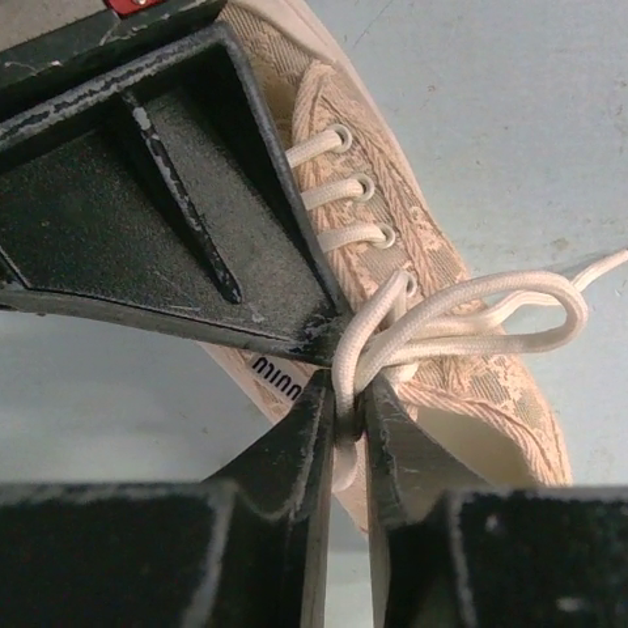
**From this vantage point, how far off is the shoe located at <465, 386>?
[A] 16.0 cm [B] 10.8 cm**
A

**I need to line up with the thin dark scratch located at <369, 29>. How far sideways in cm?**
Right: 0.7 cm.

**How far sideways must you move the gripper to be aligned with the shoe located at <465, 386>?
[A] left: 3.2 cm [B] right: 3.2 cm**
B

**If the gripper moves 6 cm in the direction it points, is it still short of the thin dark scratch located at <369, 29>, or not?
[A] No [B] Yes**
B

